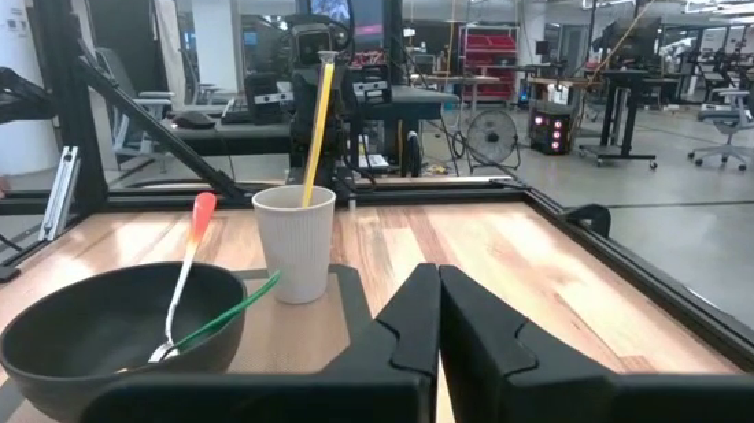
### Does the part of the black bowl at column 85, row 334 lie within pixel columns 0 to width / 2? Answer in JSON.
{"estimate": "yes"}

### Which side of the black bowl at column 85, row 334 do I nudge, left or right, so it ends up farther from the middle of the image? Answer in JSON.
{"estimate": "right"}

